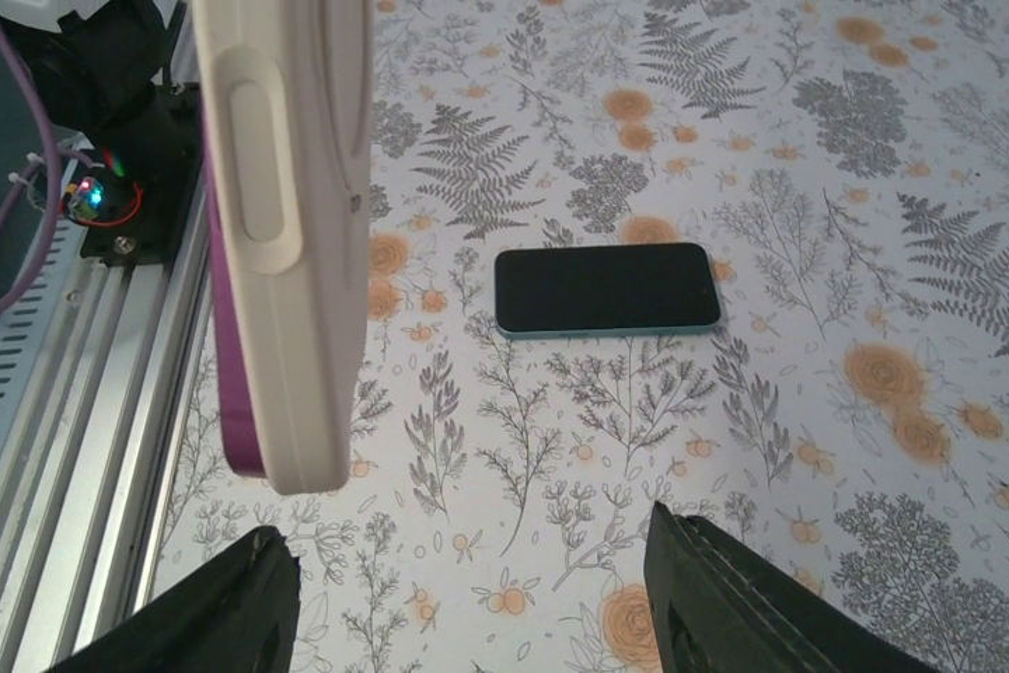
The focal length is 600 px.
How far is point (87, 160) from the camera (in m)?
0.475
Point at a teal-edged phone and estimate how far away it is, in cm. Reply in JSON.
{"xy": [606, 290], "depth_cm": 40.6}
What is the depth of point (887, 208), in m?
0.439
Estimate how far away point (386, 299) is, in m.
0.421
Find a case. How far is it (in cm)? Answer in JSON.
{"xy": [283, 49], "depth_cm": 7.1}
